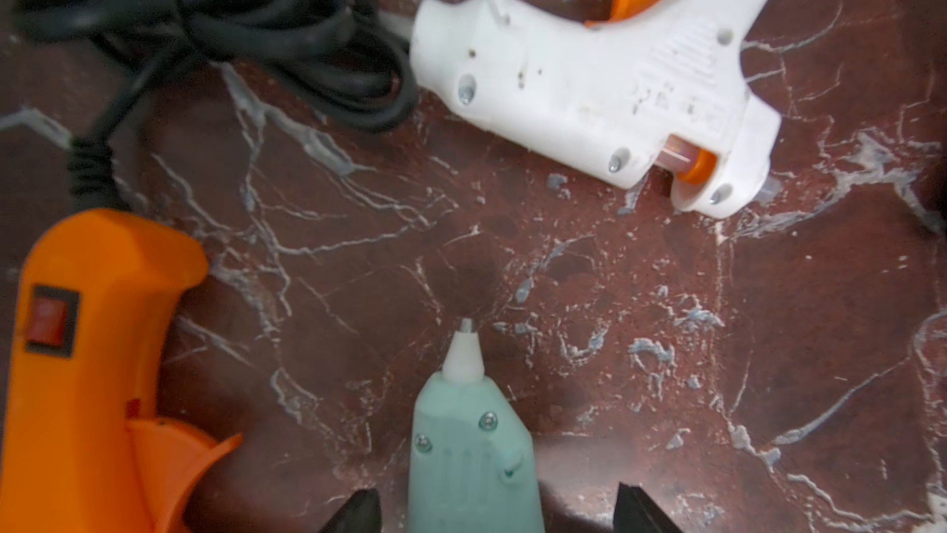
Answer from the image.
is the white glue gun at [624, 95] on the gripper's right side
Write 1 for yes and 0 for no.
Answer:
1
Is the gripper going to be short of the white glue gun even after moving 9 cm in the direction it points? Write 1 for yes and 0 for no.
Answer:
0
